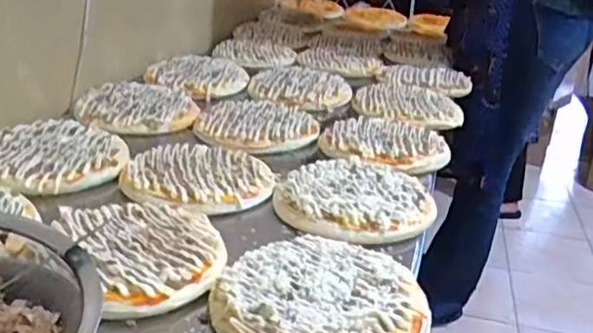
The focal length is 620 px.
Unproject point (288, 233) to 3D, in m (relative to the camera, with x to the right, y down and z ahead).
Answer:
(-0.010, 0.080, 0.734)

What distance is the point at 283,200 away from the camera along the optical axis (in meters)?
0.763

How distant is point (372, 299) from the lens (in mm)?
576

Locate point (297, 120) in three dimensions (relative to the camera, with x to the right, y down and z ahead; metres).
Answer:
(0.002, -0.075, 1.015)

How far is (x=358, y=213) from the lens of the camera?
72.0 centimetres

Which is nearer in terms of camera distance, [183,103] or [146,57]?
[183,103]

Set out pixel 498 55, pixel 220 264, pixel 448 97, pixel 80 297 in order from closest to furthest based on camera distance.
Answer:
pixel 80 297 < pixel 220 264 < pixel 448 97 < pixel 498 55

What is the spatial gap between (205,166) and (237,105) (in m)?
0.242

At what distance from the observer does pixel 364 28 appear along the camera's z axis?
1.820 m

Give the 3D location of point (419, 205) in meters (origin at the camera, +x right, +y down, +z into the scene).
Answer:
(0.152, 0.049, 0.766)

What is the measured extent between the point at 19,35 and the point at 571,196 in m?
2.183

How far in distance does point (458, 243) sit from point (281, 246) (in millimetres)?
1037

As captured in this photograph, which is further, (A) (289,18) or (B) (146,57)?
(A) (289,18)

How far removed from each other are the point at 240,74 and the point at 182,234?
627 millimetres

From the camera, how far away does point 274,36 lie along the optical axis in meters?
1.598

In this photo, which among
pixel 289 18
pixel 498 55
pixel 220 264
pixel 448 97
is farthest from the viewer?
pixel 289 18

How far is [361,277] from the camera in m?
0.602

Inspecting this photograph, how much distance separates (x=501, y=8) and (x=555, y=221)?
1.242 metres

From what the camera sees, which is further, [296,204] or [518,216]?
[518,216]

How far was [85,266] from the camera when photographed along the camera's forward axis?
406mm

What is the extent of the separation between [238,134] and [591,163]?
1.909 meters

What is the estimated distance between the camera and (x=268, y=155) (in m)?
0.948

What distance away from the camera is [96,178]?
0.795 metres
